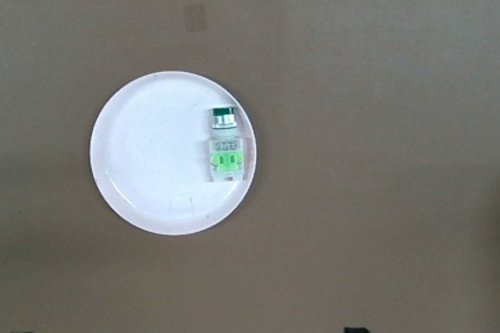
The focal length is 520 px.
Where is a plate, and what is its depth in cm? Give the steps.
Location: (151, 127)
Edges: (91, 160), (255, 145)
Size in the image = sqrt((255 - 91)^2 + (160 - 145)^2) = 165 px
Real size ≈ 18.5 cm
Distance from the camera = focal length * real size / size in the image = 520 * 18.5 / 165 = 58.3 cm
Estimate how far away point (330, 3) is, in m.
0.574
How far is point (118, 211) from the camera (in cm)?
58.4
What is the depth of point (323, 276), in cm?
61.8
